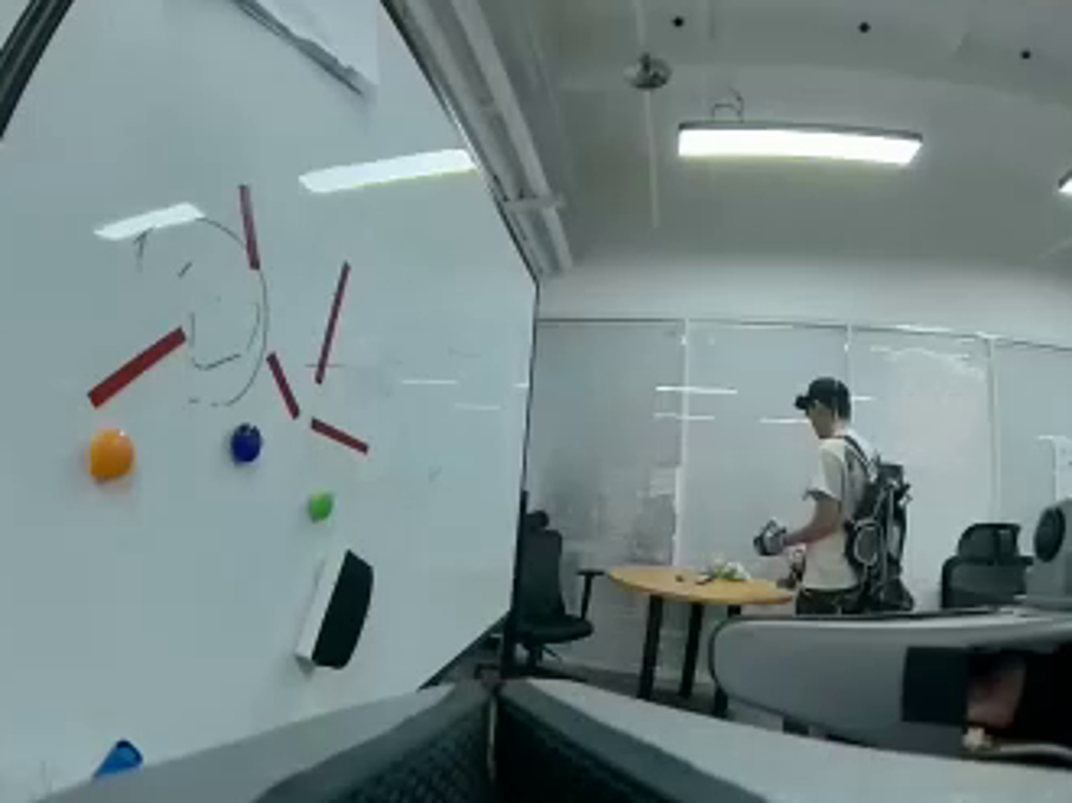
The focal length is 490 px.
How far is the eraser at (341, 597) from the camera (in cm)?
46.6
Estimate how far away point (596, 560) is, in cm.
319.7
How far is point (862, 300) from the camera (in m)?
2.83
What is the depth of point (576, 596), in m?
2.92
